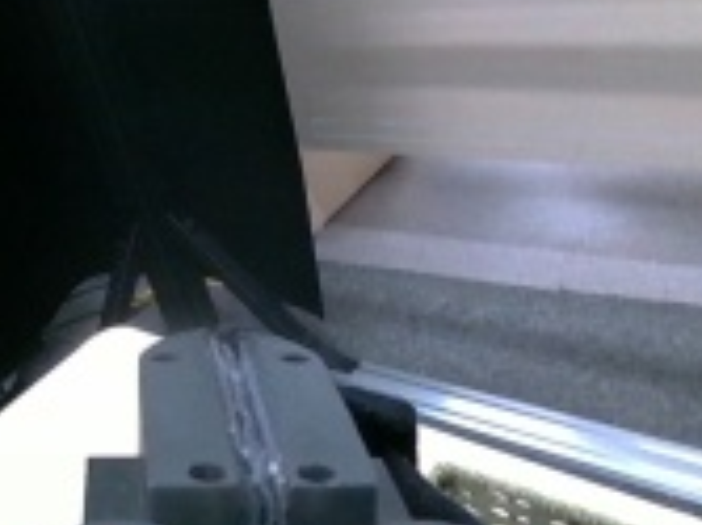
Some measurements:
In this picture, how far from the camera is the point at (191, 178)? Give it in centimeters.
163.9 centimeters
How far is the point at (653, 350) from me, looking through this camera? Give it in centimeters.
158.0 centimeters
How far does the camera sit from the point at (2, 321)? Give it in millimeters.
1623 millimeters
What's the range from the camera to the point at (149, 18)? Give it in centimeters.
146.4 centimeters
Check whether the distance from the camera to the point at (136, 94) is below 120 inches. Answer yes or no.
Yes
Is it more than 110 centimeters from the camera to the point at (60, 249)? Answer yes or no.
Yes
